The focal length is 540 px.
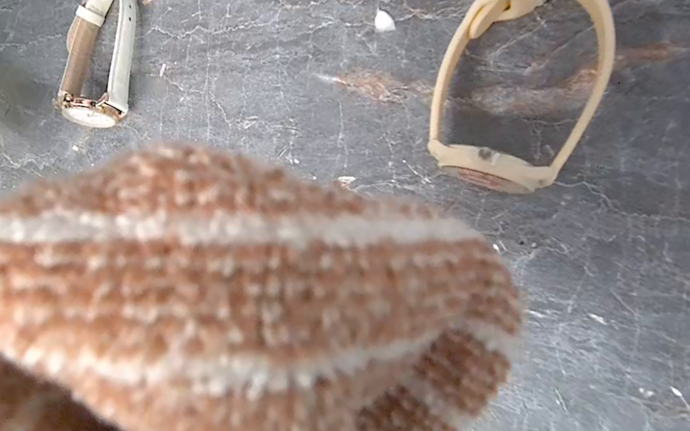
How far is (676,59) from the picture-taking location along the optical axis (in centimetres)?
25.9

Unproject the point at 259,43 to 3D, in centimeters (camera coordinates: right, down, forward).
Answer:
(-5.0, -9.1, 30.2)

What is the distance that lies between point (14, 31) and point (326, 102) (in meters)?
0.25

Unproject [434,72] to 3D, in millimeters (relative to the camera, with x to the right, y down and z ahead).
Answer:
(39, -66, 283)

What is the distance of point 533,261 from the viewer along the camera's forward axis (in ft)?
0.89

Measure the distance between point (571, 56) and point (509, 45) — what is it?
0.080ft

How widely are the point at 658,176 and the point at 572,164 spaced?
0.03 m

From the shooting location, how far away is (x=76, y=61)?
0.31m

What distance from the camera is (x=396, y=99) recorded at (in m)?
0.29

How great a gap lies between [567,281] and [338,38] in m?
0.15

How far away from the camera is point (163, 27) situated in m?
0.31

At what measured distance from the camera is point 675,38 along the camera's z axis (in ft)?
0.85

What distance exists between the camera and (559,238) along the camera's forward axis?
0.879 ft

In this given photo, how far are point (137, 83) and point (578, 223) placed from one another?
24.2 cm

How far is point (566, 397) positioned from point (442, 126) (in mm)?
118

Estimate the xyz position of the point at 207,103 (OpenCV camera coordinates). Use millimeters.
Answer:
(-82, -62, 309)

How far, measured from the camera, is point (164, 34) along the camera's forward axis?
31.4 centimetres

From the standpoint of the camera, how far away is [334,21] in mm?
294
